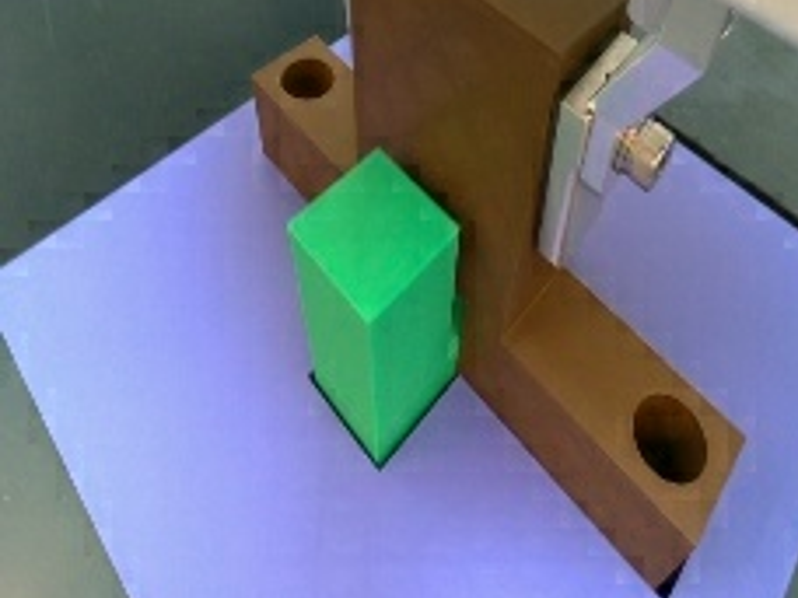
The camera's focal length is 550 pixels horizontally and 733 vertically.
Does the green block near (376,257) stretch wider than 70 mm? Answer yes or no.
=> No
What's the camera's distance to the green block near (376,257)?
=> Approximately 128 mm
